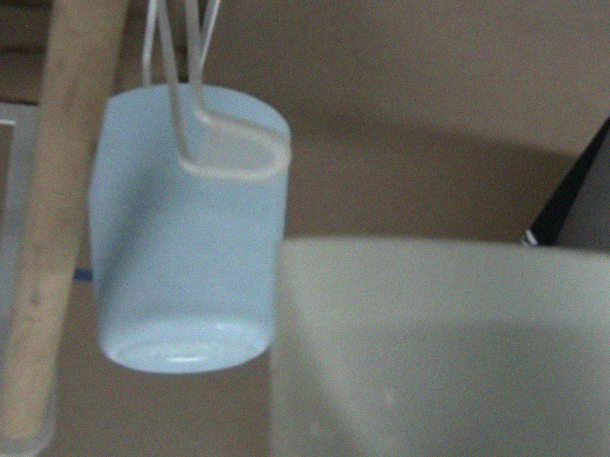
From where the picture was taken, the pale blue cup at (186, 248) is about 0.230 meters away.
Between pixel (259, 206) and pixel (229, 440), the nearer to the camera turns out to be pixel (259, 206).
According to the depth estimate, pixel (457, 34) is 0.376 meters from the camera.
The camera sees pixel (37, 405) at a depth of 0.224 meters.
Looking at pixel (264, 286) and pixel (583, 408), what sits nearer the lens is pixel (583, 408).
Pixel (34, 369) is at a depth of 0.213 meters.
